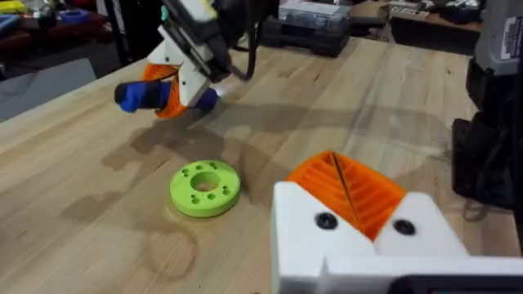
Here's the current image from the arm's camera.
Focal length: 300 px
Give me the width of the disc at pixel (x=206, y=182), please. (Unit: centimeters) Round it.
about 8 centimeters
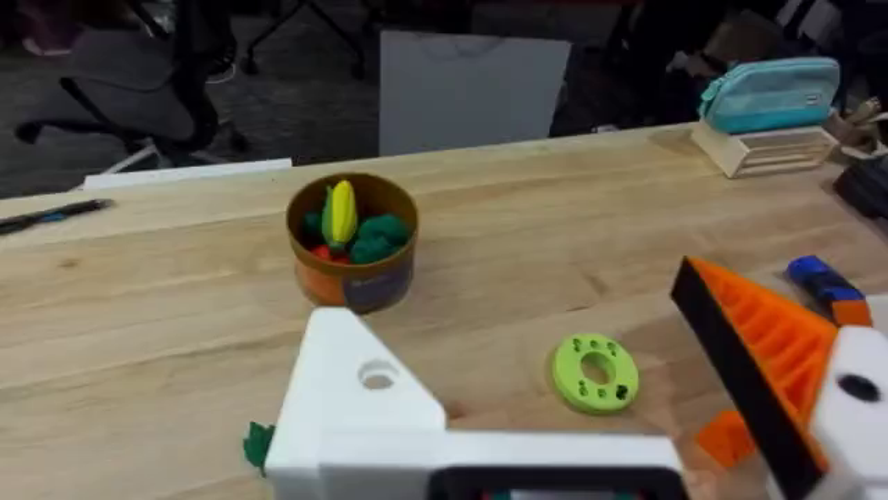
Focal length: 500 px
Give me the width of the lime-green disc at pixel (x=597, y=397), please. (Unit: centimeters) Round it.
about 9 centimeters
